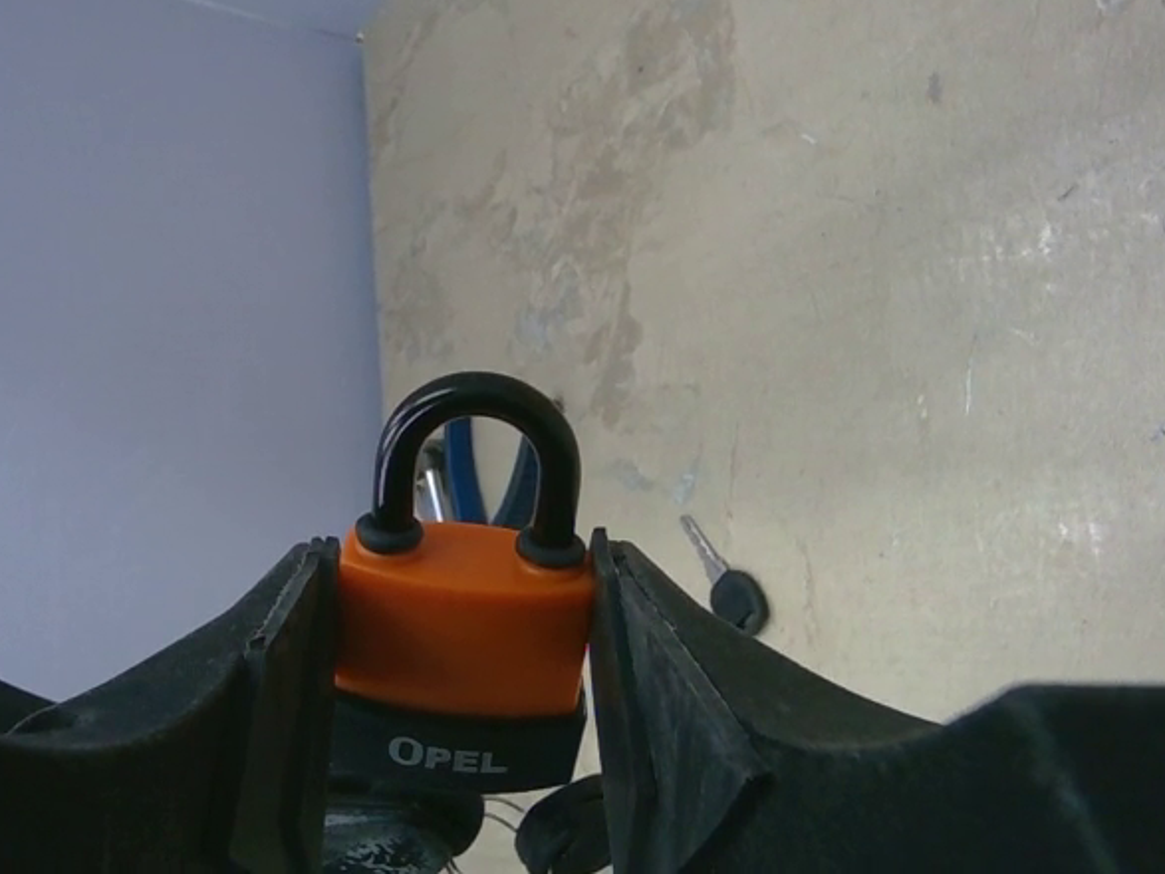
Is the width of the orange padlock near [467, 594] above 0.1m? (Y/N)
N
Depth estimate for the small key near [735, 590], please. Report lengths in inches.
roughly 14.4in
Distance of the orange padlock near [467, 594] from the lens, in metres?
roughly 0.130m
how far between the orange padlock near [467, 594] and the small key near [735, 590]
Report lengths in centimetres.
roughly 26.6cm
